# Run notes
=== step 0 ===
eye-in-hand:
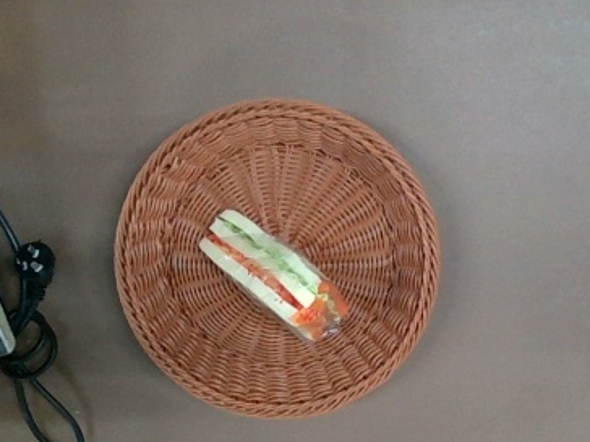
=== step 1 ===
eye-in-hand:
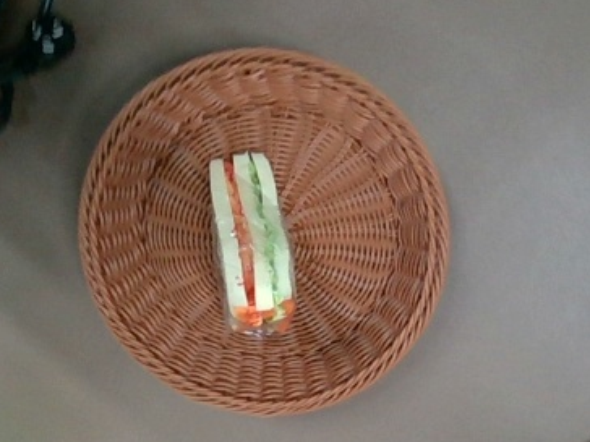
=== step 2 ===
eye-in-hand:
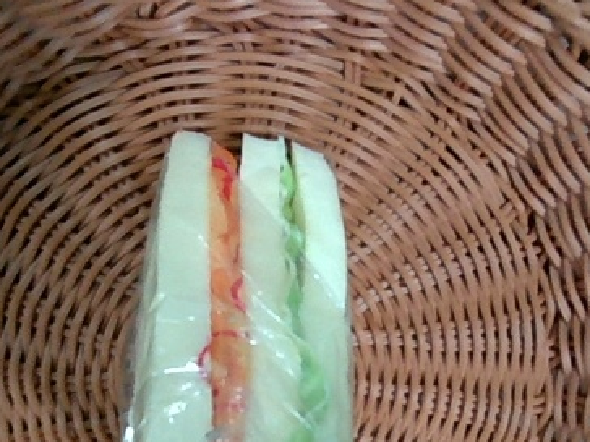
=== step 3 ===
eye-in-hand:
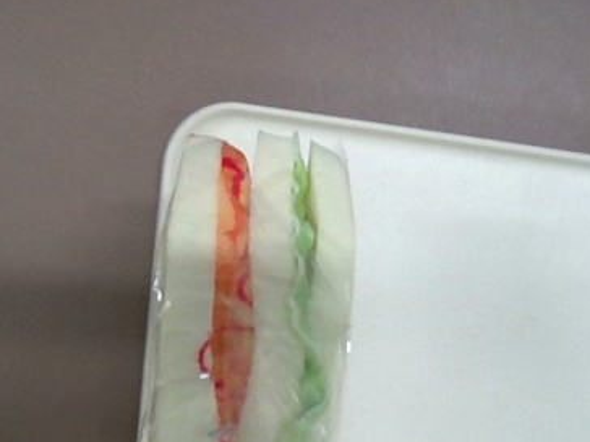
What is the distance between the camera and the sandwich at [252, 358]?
12.6 cm or so.
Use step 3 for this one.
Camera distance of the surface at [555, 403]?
Roughly 33.0 cm from the viewpoint.
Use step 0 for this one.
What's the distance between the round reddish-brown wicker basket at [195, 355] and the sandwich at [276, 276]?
14.2 cm or so.
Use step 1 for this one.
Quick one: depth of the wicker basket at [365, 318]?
I'd estimate 53.9 cm.
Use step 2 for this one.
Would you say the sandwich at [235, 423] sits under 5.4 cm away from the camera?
no
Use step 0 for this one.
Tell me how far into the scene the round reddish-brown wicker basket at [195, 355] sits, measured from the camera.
I'd say 60.5 cm.
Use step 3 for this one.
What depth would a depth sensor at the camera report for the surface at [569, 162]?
I'd estimate 32.5 cm.
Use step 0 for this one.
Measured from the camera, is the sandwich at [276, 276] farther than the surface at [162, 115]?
no
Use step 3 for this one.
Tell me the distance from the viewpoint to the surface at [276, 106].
32.9 cm.
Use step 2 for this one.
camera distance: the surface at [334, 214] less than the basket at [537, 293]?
yes
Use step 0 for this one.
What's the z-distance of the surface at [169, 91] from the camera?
Its depth is about 60.4 cm.
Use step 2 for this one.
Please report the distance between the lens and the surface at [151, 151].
I'd say 20.8 cm.
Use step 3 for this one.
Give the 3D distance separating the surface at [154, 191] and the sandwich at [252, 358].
I get 22.1 cm.
